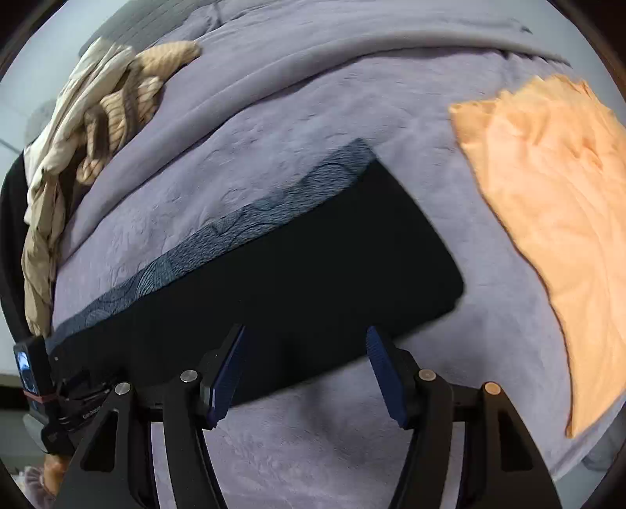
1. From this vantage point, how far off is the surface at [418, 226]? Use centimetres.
The surface at [418, 226] is at a depth of 16.0 cm.
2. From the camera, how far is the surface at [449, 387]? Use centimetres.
The distance from the camera to the surface at [449, 387] is 6.4 cm.
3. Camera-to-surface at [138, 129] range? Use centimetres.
In camera coordinates, the surface at [138, 129] has a depth of 31.1 cm.
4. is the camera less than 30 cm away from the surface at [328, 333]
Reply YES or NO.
YES
